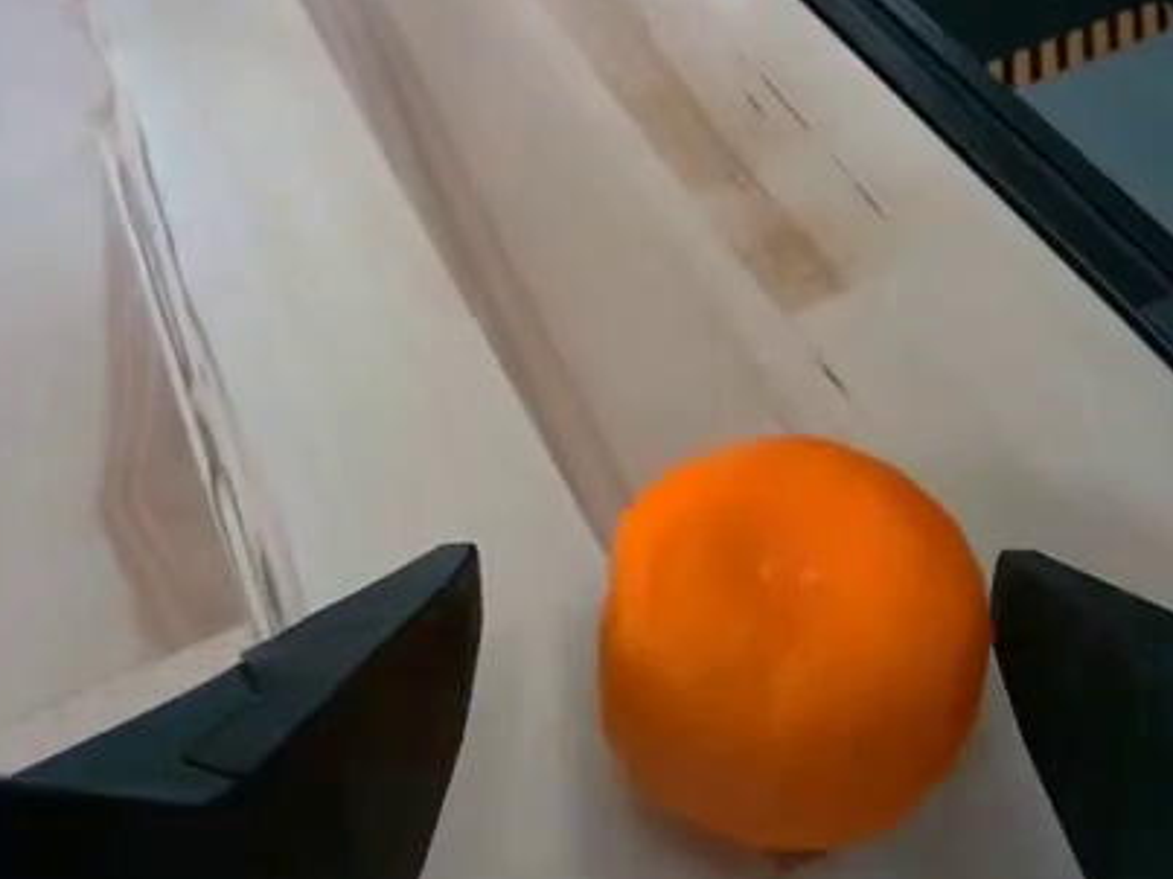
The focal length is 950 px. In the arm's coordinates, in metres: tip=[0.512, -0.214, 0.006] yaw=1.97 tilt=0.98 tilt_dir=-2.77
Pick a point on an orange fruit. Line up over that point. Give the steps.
Orange fruit: pixel (796, 635)
Where the gripper would land: (756, 595)
Error right in the image ≈ 0.001 m
Error up in the image ≈ -0.012 m
Image right, in the arm's axes = (cos(yaw), sin(yaw)) = (cos(1.97), sin(1.97)) = (-0.389, 0.921)
Image up, in the arm's axes = (-sin(yaw), cos(yaw)) = (-0.921, -0.389)
Move = error right · image right + error up · image up = 0.001 · (-0.389, 0.921) + (-0.012) · (-0.921, -0.389) = (0.011, 0.006) m
Target = tip + move = (0.512, -0.214) + (0.011, 0.006) = (0.523, -0.208) m
Length of the move = √(0.011² + 0.006²) = 0.013 m
Lined up before the move (within 0.02 m)? 0.013 < 0.02, so yes
